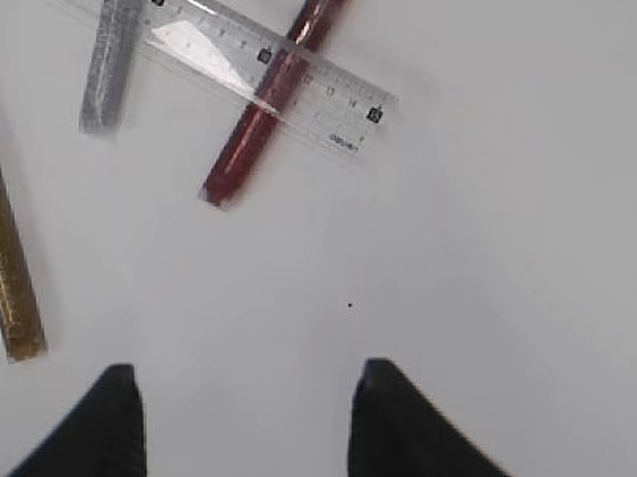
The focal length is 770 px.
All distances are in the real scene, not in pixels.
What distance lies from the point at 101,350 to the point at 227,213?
0.080 m

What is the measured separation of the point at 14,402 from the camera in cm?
32.6

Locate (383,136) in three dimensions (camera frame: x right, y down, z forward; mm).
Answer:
(26, -42, 317)

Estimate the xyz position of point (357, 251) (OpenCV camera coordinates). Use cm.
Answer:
(1.6, 0.5, 31.7)

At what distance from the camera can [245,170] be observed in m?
0.312

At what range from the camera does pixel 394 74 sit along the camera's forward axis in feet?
1.041

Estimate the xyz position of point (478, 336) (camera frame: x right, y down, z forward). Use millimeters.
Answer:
(63, 38, 314)

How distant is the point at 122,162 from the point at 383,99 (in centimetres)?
11.3

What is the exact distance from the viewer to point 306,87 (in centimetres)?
30.7

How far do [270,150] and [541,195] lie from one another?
4.28 inches

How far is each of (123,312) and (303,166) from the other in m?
0.098

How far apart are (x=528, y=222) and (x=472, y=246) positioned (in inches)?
0.92

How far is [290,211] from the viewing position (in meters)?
0.319

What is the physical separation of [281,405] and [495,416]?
0.084 m

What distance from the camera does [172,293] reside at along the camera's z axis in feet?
1.056

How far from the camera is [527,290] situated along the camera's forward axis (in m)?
0.313

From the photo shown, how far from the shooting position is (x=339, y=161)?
31.8 cm

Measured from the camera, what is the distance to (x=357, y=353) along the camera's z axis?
1.039 ft
